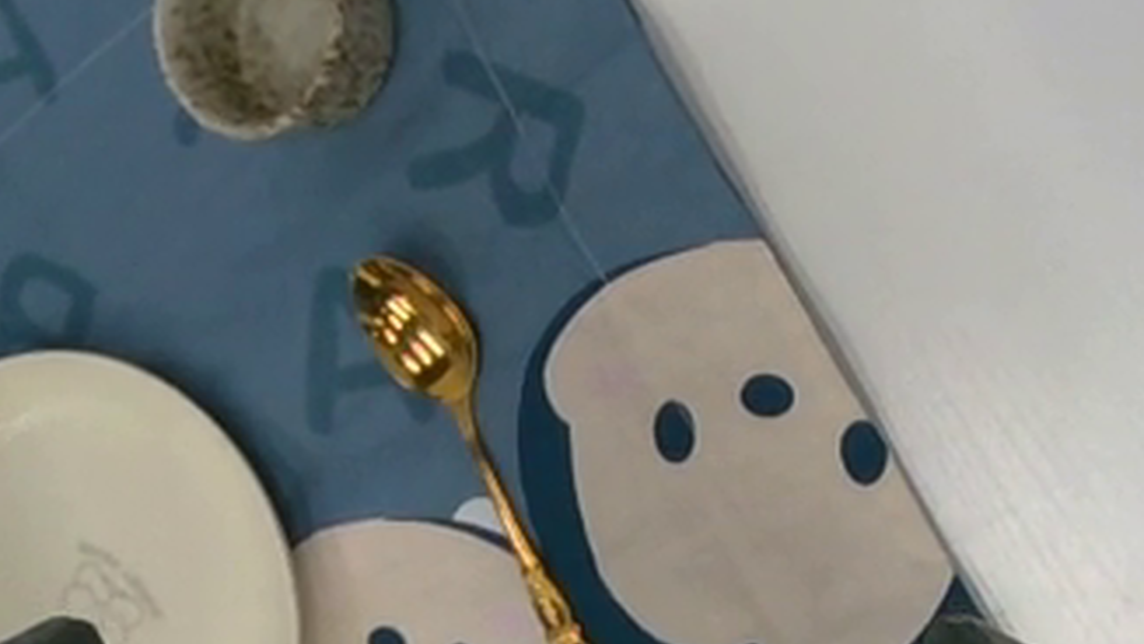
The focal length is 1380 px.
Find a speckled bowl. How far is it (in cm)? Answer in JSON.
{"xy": [274, 19], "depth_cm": 46.0}
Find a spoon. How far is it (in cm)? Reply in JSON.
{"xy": [414, 320], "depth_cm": 43.8}
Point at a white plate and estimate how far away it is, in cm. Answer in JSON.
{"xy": [57, 484], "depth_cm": 54.0}
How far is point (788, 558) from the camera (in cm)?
41.6
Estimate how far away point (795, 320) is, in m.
0.403
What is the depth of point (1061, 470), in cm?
38.0
